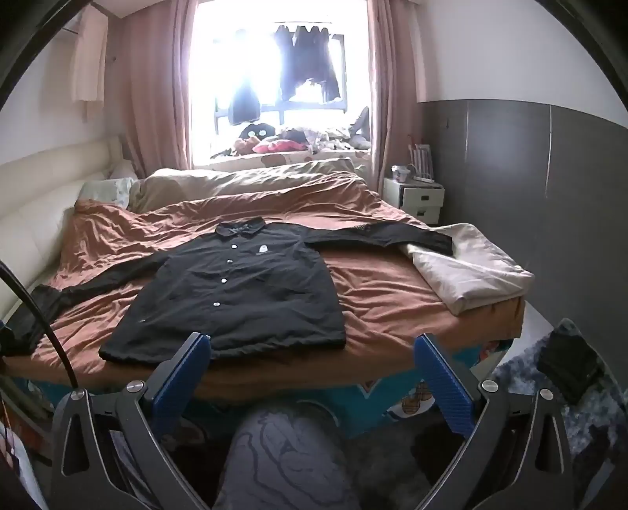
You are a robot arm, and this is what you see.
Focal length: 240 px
Query: What's the camera depth reading for the spot at 461,173?
A. 1.56 metres
B. 2.36 metres
Result: A. 1.56 metres
Query: The spot at 493,129 vs the spot at 172,105: is the first one farther from the camera?
A. Yes
B. No
Result: B. No
Query: If I drew a straight line from the spot at 172,105 to the spot at 493,129, how long would it be?
A. 17.85 metres
B. 8.93 metres
C. 2.24 metres
D. 4.47 metres
Result: C. 2.24 metres
Query: Can you tell how far the spot at 475,168 is from the camera?
A. 2.88 metres
B. 1.40 metres
Result: B. 1.40 metres
Query: how far apart the spot at 475,168 and the spot at 407,97
A. 0.58 metres
B. 0.88 metres
Result: B. 0.88 metres
Query: Could you estimate how far the spot at 199,206 is from the camera?
A. 2.23 metres
B. 0.66 metres
C. 1.21 metres
Result: C. 1.21 metres
Query: Which of the spot at 487,182 and the spot at 407,97 is at the greater distance from the camera?
A. the spot at 407,97
B. the spot at 487,182
Result: A. the spot at 407,97
